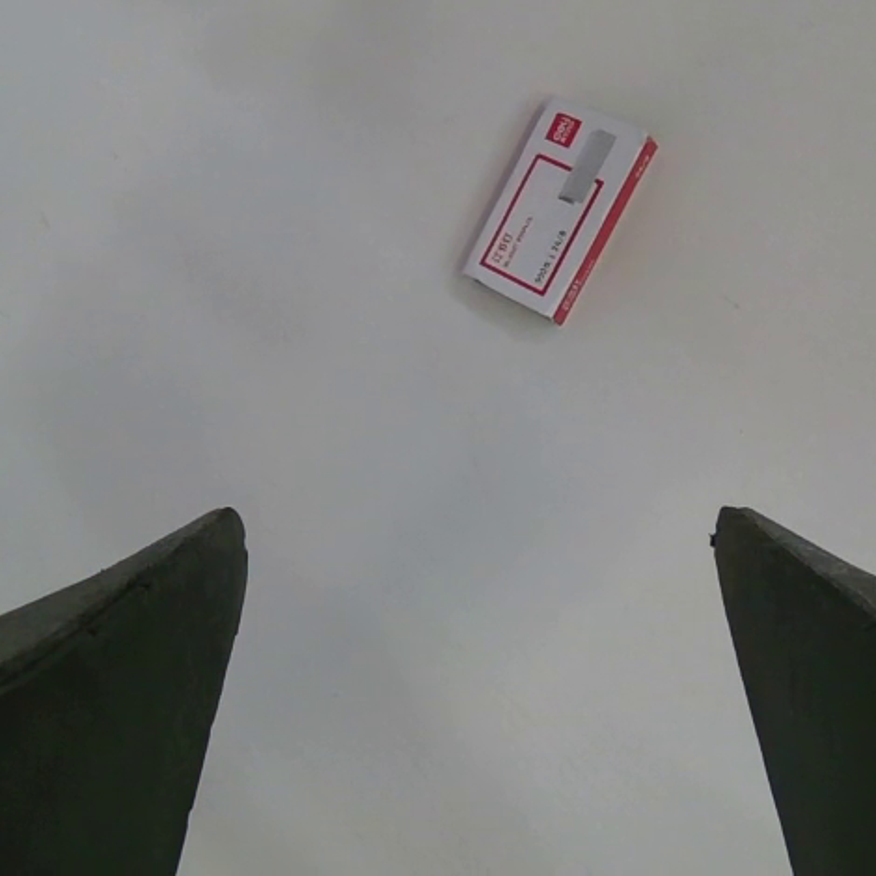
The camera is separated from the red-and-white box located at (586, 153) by 10.7 inches.
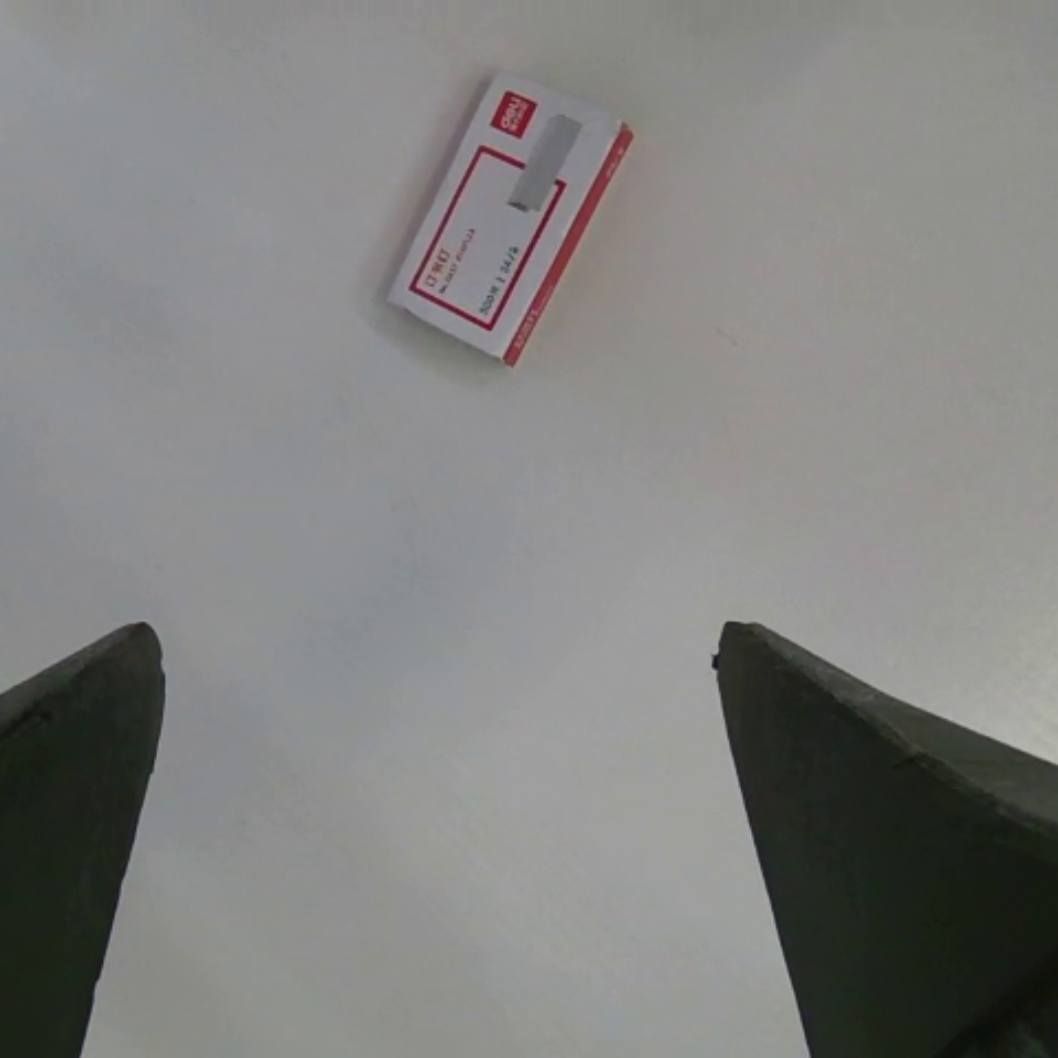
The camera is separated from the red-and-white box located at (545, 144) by 9.8 inches.
